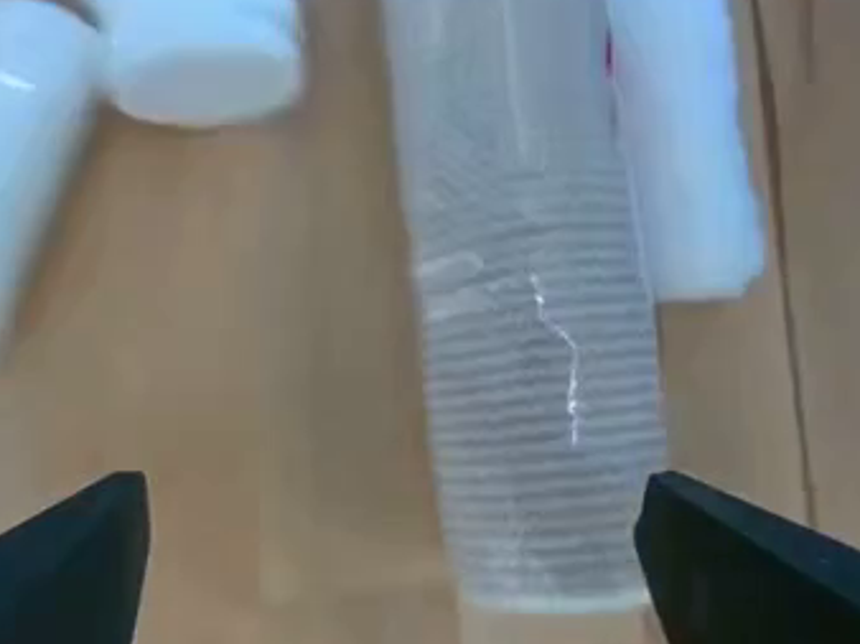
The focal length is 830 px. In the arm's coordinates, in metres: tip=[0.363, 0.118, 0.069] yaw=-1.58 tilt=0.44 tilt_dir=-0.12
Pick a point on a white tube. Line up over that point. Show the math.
White tube: pixel (683, 87)
Going straight down, the gripper lands at: (361, 486)
Error right in the picture ≈ 0.068 m
Error up in the picture ≈ 0.088 m
Picture right, in the arm's axes = (cos(yaw), sin(yaw)) = (cos(-1.58), sin(-1.58)) = (-0.009, -1.000)
Picture up, in the arm's axes = (-sin(yaw), cos(yaw)) = (1.000, -0.009)
Move = error right × picture right + error up × picture up = 0.068 × (-0.009, -1.000) + 0.088 × (1.000, -0.009) = (0.087, -0.069) m
Goal = tip + move = (0.363, 0.118) + (0.087, -0.069) = (0.450, 0.049) m
Distance to move = √(0.087² + (-0.069)²) = 0.111 m
Lined up to begin with (within 0.02 m)? 0.111 ≥ 0.02, so no
